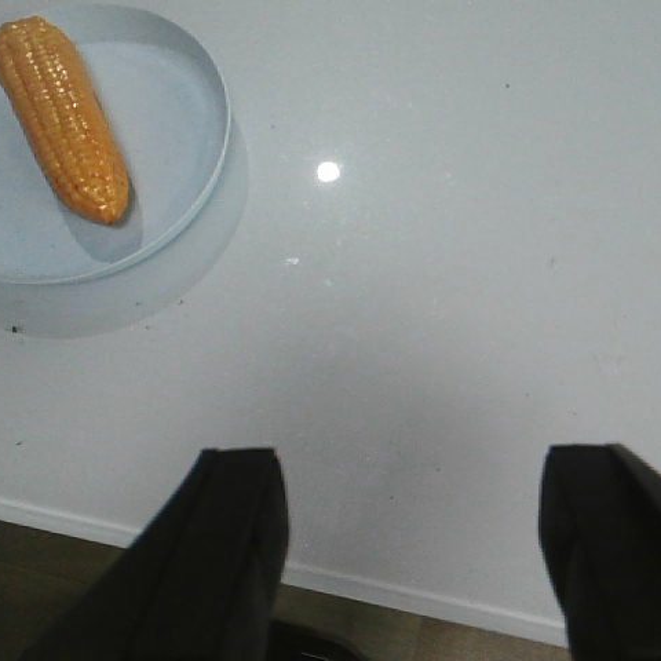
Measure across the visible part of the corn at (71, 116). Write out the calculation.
Physical size ≈ 4.1 cm
Endpoints: (28, 138), (98, 104)
Size in pixels = √((98 − 28)² + (138 − 104)²) = 78 px
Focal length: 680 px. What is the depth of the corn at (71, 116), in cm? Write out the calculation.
Distance from the camera = focal length × physical size / size in pixels = 680 × 4.1 / 78 = 35.7 cm
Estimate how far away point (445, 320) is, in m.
0.356
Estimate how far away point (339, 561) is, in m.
0.316
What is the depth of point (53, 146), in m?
0.360
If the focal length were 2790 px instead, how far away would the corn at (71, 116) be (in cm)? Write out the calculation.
Distance from the camera = focal length × physical size / size in pixels = 2790 × 4.1 / 78 = 146.7 cm
